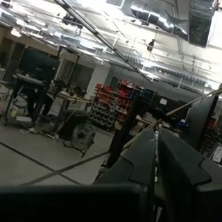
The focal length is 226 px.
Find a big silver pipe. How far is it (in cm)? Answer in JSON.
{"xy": [204, 7], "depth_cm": 265.6}
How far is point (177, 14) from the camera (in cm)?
351.8
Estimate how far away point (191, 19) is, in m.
3.023
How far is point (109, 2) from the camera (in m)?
3.406
